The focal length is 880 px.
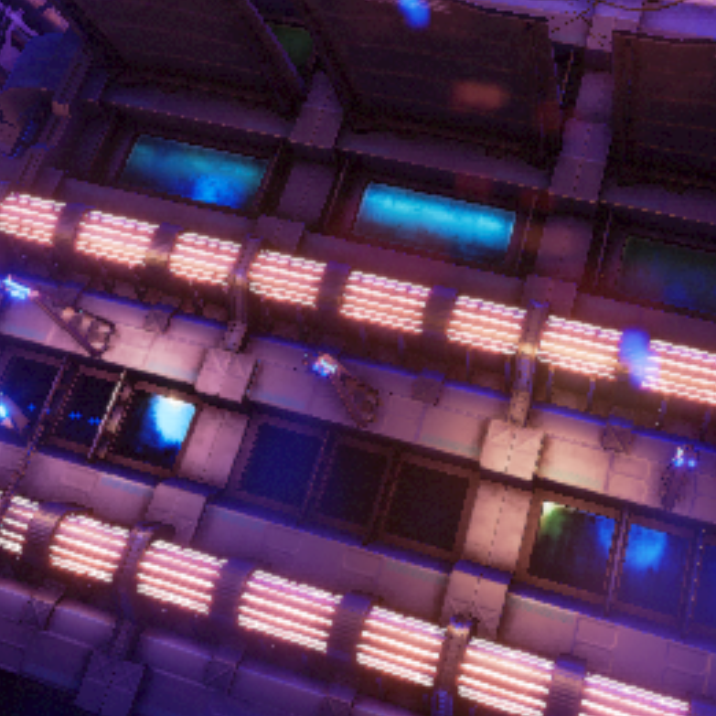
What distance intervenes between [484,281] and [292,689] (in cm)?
670

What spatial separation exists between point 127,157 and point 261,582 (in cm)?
882

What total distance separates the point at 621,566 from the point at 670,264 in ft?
16.4

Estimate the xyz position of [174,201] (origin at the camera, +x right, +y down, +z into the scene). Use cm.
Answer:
(-335, -305, 1701)

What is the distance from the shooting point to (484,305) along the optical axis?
557 inches

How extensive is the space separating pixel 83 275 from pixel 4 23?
49.5 ft

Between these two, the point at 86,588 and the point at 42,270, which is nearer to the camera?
the point at 86,588

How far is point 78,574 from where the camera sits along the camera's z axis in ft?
50.8

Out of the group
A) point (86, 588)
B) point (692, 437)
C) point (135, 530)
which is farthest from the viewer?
point (86, 588)

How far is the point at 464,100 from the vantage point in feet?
47.3

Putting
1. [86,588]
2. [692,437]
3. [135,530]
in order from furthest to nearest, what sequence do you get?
[86,588] > [135,530] > [692,437]

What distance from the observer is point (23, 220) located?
16.7m

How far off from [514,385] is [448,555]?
2.88 meters

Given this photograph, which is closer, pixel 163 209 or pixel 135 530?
pixel 135 530

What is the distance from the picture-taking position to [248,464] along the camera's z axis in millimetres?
16237

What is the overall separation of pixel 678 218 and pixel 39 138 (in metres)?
12.3

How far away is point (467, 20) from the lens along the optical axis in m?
11.7

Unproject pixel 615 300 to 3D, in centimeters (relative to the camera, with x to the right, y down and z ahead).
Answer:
(434, -97, 1440)

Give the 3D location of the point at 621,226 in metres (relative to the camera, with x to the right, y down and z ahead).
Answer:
(4.71, -2.34, 15.07)

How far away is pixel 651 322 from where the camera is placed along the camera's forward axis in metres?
14.1

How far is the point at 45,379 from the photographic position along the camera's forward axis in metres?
17.7

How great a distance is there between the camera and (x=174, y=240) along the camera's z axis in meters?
15.7

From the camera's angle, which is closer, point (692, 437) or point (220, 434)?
point (692, 437)
